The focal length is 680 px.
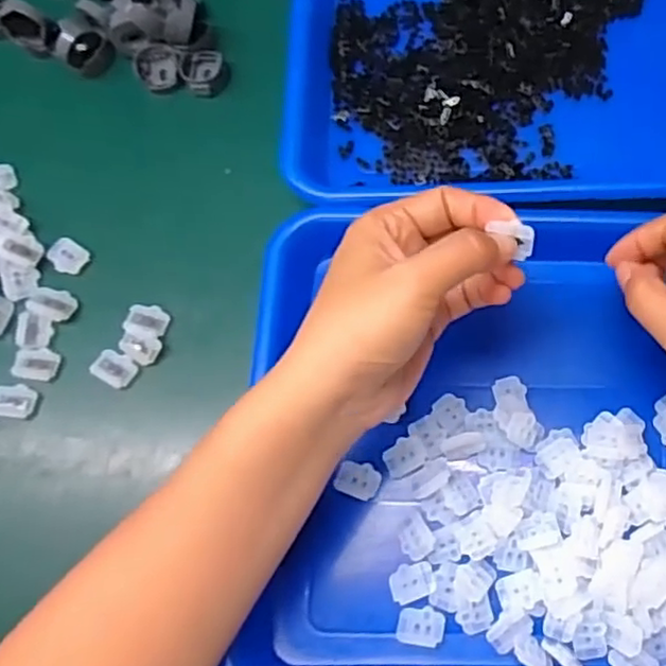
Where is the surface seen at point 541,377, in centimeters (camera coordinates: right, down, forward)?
(11.4, 2.4, 35.2)

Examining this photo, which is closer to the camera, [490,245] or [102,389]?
[490,245]

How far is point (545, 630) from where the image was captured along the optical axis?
0.304 m

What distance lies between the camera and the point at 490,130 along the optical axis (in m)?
0.398

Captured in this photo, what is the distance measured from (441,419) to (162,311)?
0.167 metres

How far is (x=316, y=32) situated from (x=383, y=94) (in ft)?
0.179

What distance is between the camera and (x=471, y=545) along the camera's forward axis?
319mm

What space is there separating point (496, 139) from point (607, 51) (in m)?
0.095

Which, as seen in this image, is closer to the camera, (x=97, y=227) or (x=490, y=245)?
(x=490, y=245)

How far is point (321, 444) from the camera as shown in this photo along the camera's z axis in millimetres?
287

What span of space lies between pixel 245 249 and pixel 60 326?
10.3 centimetres

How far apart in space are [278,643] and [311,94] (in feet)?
0.968

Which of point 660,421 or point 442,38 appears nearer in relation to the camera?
point 660,421

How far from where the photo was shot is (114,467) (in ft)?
1.273

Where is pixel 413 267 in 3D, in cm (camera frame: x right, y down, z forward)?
(3.3, -2.5, 26.4)

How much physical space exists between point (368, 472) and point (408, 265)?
130 millimetres

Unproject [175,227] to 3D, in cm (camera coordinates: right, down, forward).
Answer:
(-8.3, -6.1, 43.3)

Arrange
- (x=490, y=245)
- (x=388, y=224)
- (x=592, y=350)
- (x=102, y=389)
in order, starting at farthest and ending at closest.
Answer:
(x=102, y=389) → (x=592, y=350) → (x=388, y=224) → (x=490, y=245)

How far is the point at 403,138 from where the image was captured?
40.8 centimetres

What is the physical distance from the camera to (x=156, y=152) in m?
0.452

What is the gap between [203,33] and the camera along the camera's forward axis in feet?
1.486

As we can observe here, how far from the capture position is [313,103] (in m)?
0.414

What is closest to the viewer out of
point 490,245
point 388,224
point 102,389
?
point 490,245
